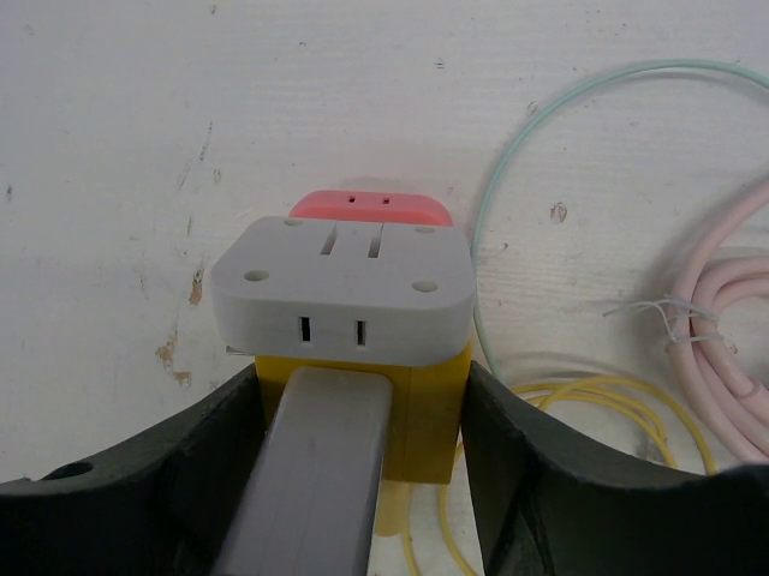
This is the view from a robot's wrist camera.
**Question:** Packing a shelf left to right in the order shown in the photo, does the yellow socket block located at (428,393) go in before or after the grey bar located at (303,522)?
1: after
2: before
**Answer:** 1

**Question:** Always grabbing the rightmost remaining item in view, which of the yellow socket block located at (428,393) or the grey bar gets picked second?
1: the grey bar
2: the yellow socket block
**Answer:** 1

